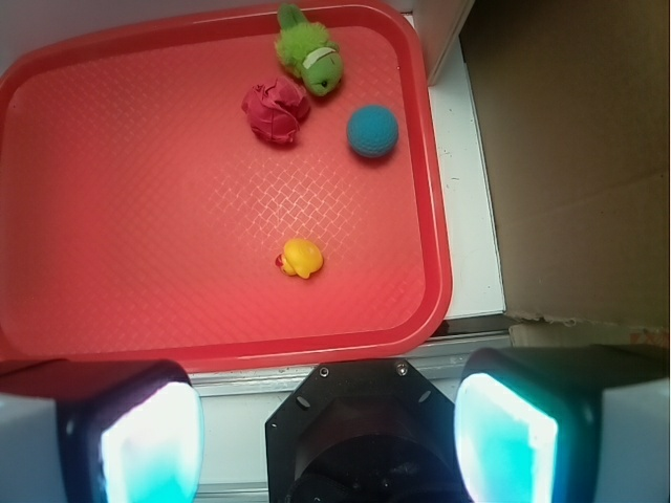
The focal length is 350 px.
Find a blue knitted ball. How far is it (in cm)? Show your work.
Position in the image: (372, 131)
Edge pixels: (373, 105), (373, 157)
Apparent size = 157 - 105 = 52 px
Real size ≈ 4.1 cm
Distance from the camera = focal length × real size / apparent size = 350 × 4.1 / 52 = 27.6 cm
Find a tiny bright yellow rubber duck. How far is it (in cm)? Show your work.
Position in the image: (300, 259)
Edge pixels: (283, 248), (318, 270)
Apparent size = √((318 - 283)² + (270 - 248)²) = 41 px
Real size ≈ 3.3 cm
Distance from the camera = focal length × real size / apparent size = 350 × 3.3 / 41 = 28.2 cm
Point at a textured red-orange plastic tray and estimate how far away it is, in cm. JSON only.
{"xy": [125, 315], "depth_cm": 29.6}
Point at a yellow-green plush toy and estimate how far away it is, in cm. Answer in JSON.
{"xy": [309, 52], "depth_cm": 27.8}
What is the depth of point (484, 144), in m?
0.30
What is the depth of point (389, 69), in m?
0.31
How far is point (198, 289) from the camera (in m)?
0.29
